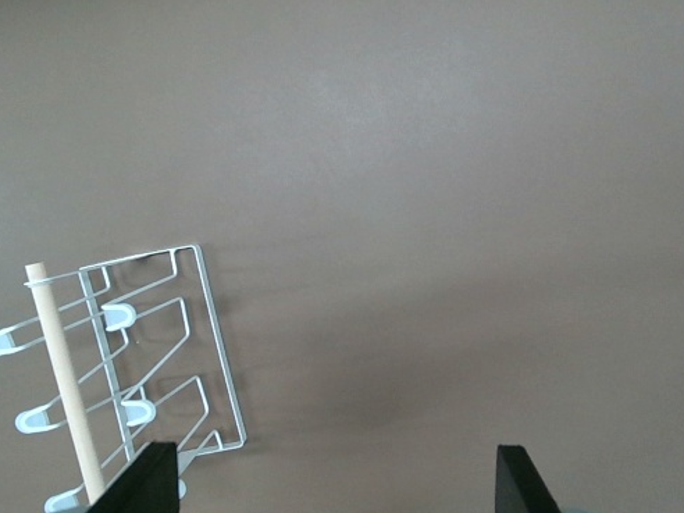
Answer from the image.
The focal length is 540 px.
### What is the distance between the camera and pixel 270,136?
55.4 cm

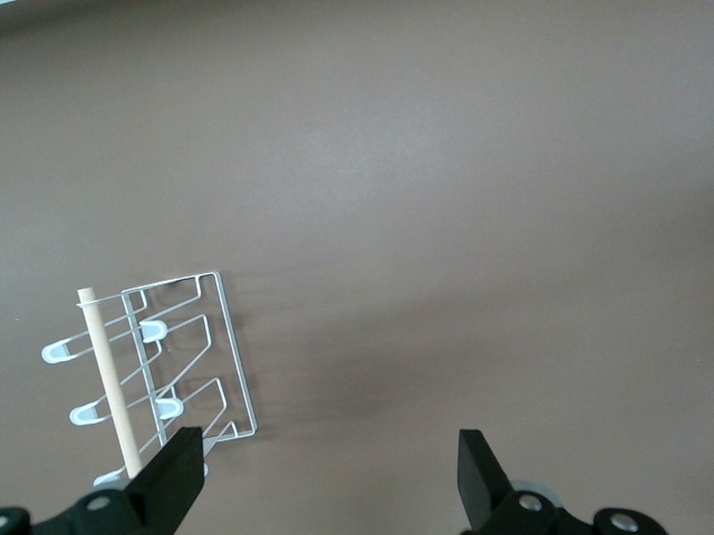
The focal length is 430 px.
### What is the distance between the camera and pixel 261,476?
59.8 cm

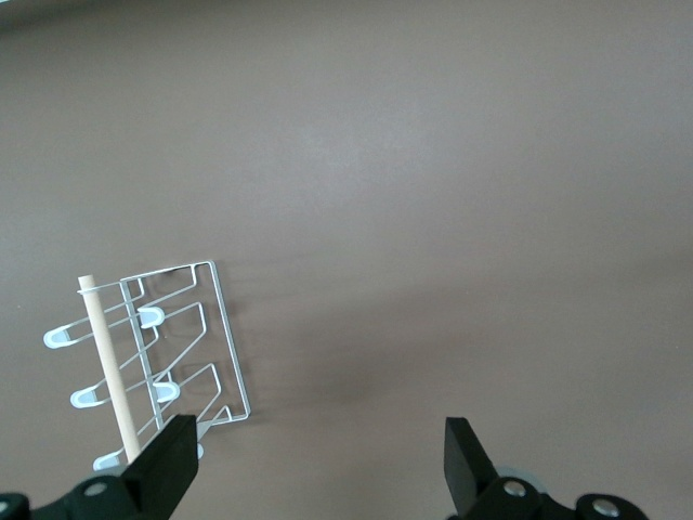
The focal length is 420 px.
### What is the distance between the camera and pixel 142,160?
55.4 cm

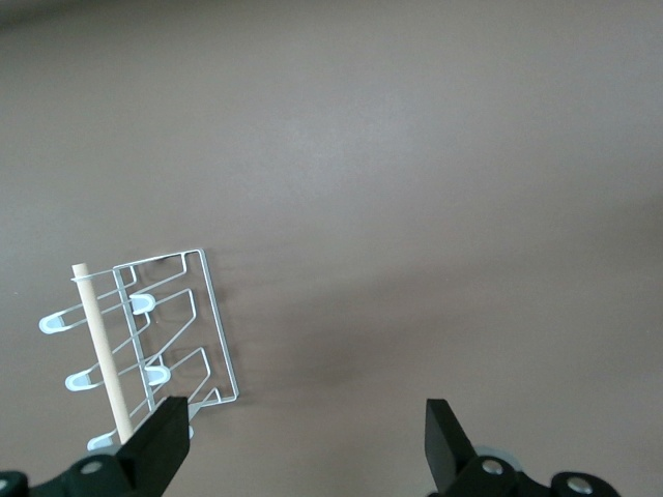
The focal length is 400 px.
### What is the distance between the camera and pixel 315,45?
52.2 cm

